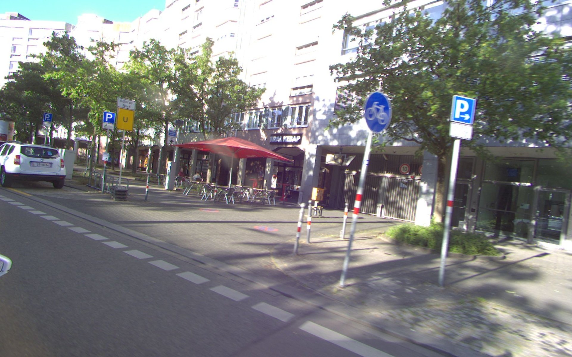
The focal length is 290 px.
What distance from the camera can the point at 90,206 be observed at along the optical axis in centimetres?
892

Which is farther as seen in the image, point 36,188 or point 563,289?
point 36,188

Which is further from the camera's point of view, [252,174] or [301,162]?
[252,174]

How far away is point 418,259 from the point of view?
23.2 ft

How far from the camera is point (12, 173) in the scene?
33.9ft

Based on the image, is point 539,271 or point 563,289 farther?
point 539,271

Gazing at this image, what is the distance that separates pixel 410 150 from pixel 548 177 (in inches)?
387

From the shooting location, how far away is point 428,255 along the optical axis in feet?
25.5

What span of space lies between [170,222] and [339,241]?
4.73 meters

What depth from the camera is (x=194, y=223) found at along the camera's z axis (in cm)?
819

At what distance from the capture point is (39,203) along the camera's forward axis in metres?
8.61

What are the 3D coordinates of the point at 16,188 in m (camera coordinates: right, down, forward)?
(-9.91, 0.08, 10.76)

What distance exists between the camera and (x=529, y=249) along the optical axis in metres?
11.0

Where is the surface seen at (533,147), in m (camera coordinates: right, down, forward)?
(9.15, -1.39, 10.93)

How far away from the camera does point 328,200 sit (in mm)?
20221

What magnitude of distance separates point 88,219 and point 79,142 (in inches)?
1884

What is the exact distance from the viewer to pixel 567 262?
30.2 feet

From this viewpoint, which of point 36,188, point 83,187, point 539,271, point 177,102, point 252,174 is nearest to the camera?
point 539,271

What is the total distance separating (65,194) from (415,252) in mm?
12016

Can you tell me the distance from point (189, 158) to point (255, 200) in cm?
2038

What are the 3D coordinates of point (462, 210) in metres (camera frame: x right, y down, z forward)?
(10.61, 1.38, 17.77)

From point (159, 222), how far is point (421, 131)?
29.6 ft

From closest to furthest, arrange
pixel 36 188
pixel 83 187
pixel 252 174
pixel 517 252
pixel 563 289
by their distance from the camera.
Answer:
pixel 563 289 → pixel 517 252 → pixel 36 188 → pixel 83 187 → pixel 252 174
